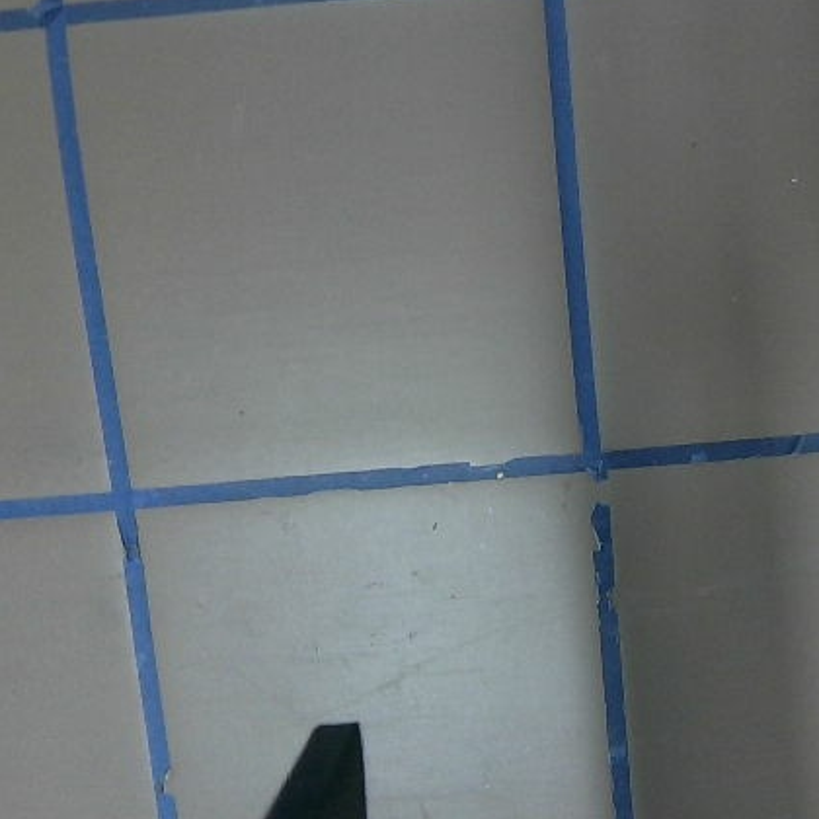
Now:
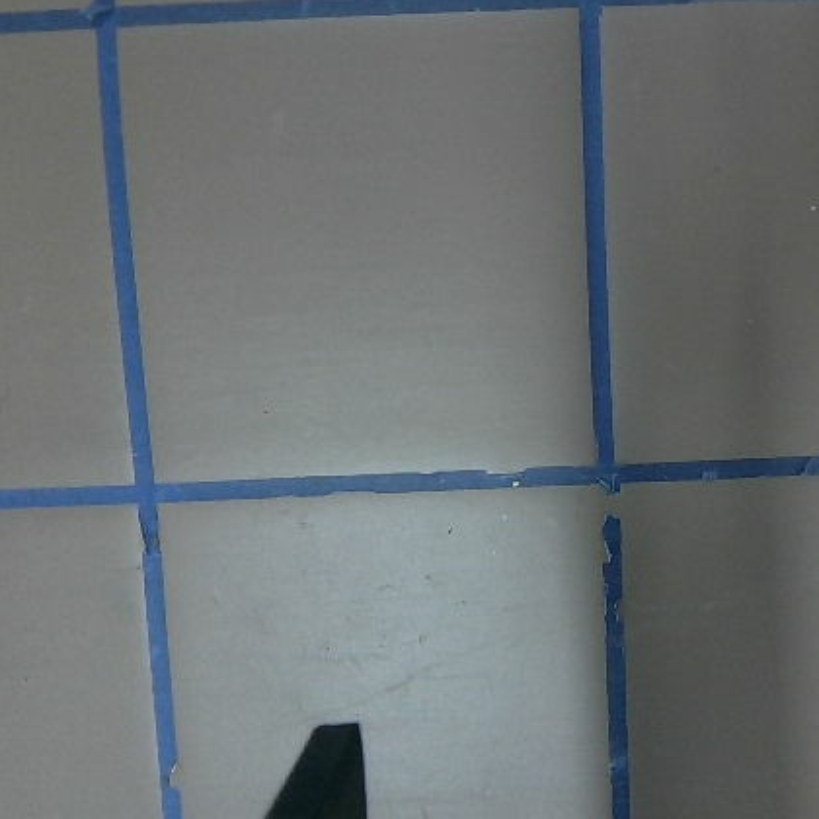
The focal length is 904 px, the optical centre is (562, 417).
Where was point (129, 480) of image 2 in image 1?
[106, 488]
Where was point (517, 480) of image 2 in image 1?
[502, 471]
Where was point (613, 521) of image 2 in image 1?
[602, 509]
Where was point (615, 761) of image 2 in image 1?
[614, 751]
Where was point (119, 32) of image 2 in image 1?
[69, 30]
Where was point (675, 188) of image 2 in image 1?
[651, 164]
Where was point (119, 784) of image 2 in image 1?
[114, 794]
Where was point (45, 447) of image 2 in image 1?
[20, 458]
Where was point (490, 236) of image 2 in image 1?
[462, 223]
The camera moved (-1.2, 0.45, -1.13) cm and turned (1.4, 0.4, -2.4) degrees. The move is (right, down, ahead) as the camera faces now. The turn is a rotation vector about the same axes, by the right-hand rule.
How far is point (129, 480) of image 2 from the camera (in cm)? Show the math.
Same point in image 1: (106, 488)
Lens distortion: small
Without the rotation = (106, 488) rotated by (-1.4, -0.4, 2.4) degrees = (94, 491)
Disparity in x = 94 − 129 = -35 px
Pixels from centre = 94 − 562 = -468 px
Depth = (focal length × move right − pixels from centre × move ahead) ÷ disparity = (904 × (-1.2) − (-468) × (-1.13)) ÷ (-35) = (-1084.8 − 528.84) ÷ (-35) = -1613.64 ÷ (-35) = 46.1 cm
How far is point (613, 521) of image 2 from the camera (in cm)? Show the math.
Same point in image 1: (602, 509)
Lens distortion: small
Without the rotation = (602, 509) rotated by (-1.4, -0.4, 2.4) degrees = (591, 533)
Disparity in x = 591 − 613 = -22 px
Pixels from centre = 591 − 562 = 29 px
Depth = (focal length × move right − pixels from centre × move ahead) ÷ disparity = (904 × (-1.2) − 29 × (-1.13)) ÷ (-22) = (-1084.8 − (-32.77)) ÷ (-22) = -1052.03 ÷ (-22) = 47.8 cm
